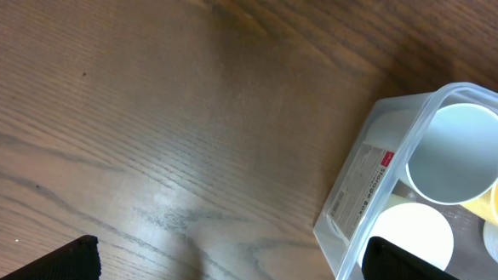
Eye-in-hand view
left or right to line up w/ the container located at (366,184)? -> right
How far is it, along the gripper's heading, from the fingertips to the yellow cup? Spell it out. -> eleven centimetres
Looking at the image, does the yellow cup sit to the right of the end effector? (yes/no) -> yes
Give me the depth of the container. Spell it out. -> twenty-three centimetres
